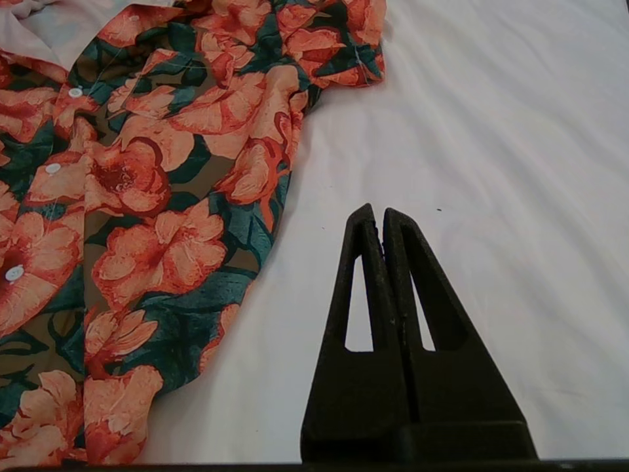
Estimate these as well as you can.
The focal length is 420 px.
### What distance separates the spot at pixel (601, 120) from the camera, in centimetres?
36.0 cm

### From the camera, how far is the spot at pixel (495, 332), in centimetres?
27.0 cm

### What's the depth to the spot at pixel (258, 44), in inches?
18.2 in

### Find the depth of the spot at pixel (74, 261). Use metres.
0.336 m

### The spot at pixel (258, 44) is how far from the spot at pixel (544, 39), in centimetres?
31.1 cm

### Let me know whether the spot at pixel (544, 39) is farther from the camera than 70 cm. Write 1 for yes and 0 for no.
0

